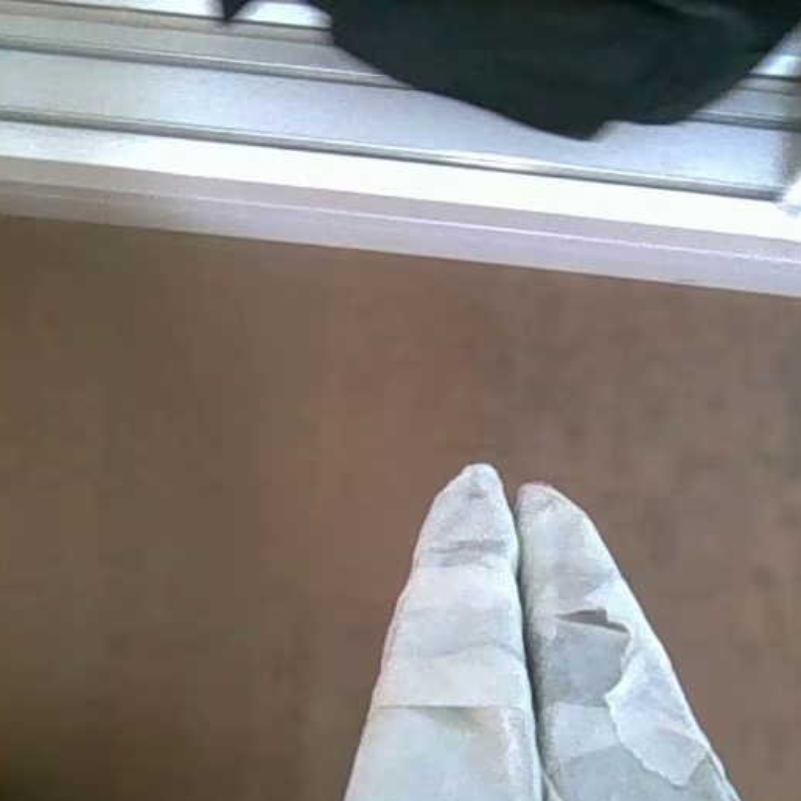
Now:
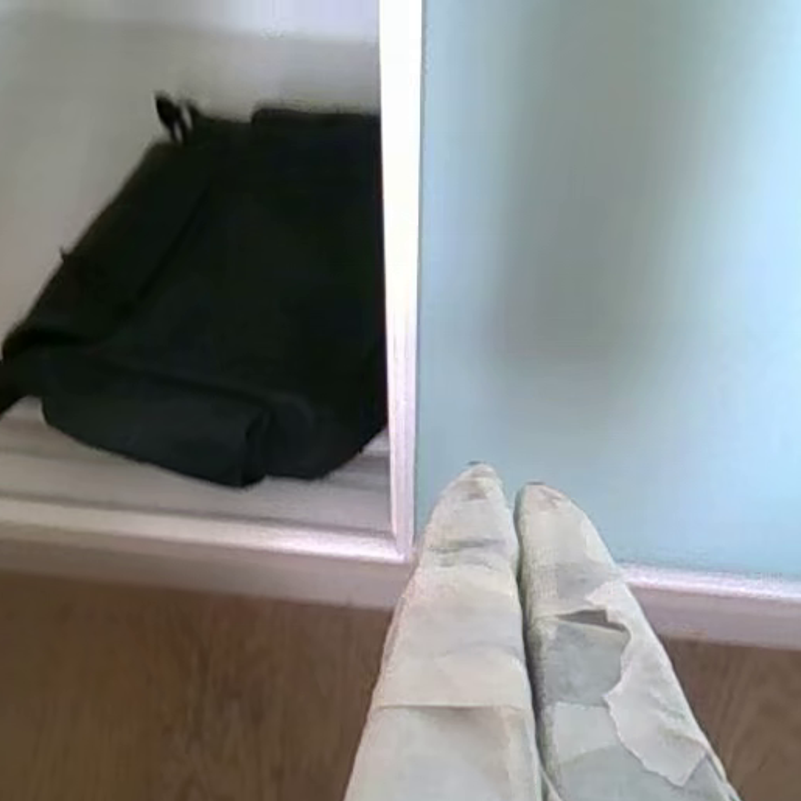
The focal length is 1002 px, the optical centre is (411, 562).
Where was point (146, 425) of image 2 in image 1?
[485, 44]
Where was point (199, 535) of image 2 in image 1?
[516, 200]
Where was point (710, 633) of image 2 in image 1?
out of view
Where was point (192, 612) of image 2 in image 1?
[479, 295]
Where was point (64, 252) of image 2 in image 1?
out of view
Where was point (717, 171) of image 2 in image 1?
out of view
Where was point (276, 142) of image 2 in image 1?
out of view
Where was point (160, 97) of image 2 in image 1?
out of view
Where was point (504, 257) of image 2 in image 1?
out of view
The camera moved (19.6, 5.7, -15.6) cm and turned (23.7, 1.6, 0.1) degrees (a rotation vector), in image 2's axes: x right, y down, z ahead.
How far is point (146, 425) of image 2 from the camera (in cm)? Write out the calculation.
Match in image 1: (485, 44)
Lens distortion: small
Without the rotation = (485, 44) rotated by (-23.7, -1.6, -0.1) degrees = (449, 499)
Parallax in x = 449 - 146 = 303 px
Pixels from centre = 449 - 411 = 38 px
Depth = (focal length × move right - pixels from centre × move ahead) / parallax = (1002 × 19.6 - 38 × (-15.6)) / 303 = (19639.2 - (-592.8)) / 303 = 20232 / 303 = 66.8 cm
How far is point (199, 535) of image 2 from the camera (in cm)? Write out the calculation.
Match in image 1: (516, 200)
Lens distortion: small
Without the rotation = (516, 200) rotated by (-23.7, -1.6, -0.1) degrees = (482, 629)
Parallax in x = 482 - 199 = 283 px
Pixels from centre = 482 - 411 = 71 px
Depth = (focal length × move right - pixels from centre × move ahead) / parallax = (1002 × 19.6 - 71 × (-15.6)) / 283 = (19639.2 - (-1107.6)) / 283 = 20746.8 / 283 = 73.3 cm
